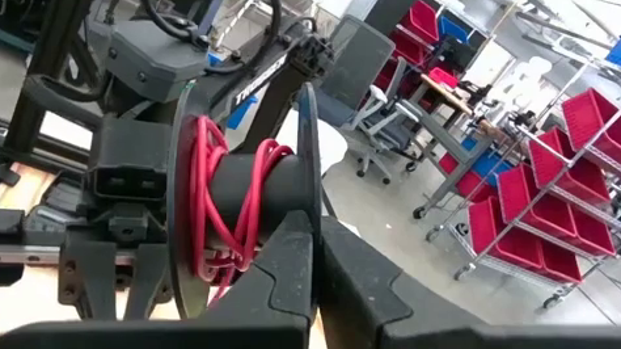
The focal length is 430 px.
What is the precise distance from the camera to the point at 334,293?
0.083 metres

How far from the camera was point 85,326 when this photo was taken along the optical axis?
3.4cm

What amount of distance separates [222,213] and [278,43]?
394 millimetres

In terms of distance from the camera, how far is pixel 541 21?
17.179 feet

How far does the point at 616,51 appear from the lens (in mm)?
2940

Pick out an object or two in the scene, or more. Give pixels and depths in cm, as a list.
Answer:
- black spool (286,192): 11.6 cm

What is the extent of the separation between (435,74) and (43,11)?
3.481 metres

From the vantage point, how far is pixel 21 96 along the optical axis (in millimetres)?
568

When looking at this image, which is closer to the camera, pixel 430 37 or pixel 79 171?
pixel 79 171

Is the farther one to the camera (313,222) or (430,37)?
(430,37)

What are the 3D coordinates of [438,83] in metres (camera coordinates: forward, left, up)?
(4.281, -1.250, 0.905)

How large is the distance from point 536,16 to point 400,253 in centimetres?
397.5

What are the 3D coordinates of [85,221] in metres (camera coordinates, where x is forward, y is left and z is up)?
(0.249, 0.138, -0.029)

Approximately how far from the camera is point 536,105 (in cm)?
352.4

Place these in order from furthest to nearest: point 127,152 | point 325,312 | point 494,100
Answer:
point 494,100, point 127,152, point 325,312

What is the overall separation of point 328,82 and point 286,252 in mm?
3262

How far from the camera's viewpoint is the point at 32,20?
224.6cm

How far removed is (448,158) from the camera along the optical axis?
12.810ft
